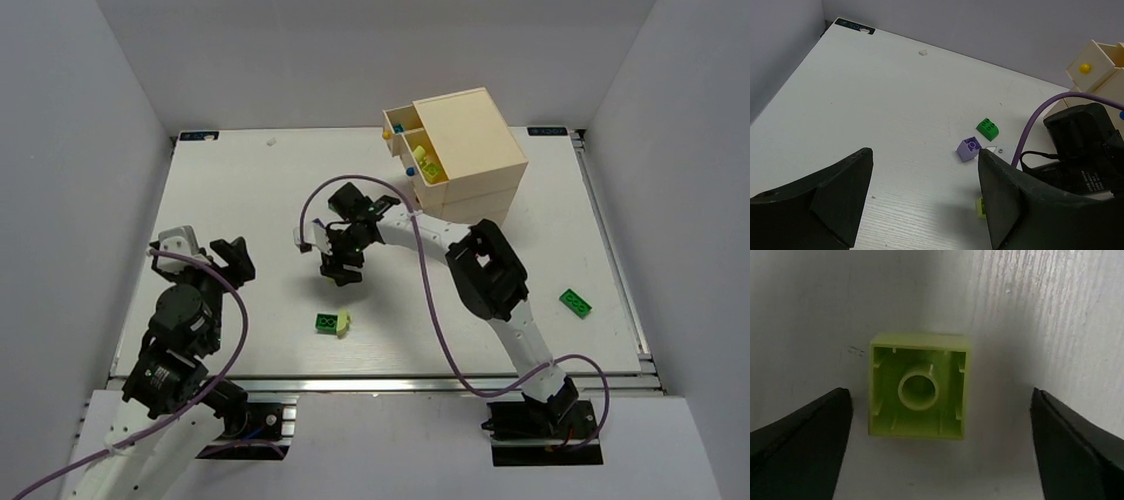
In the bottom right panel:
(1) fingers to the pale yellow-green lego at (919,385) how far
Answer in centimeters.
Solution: 1.7 cm
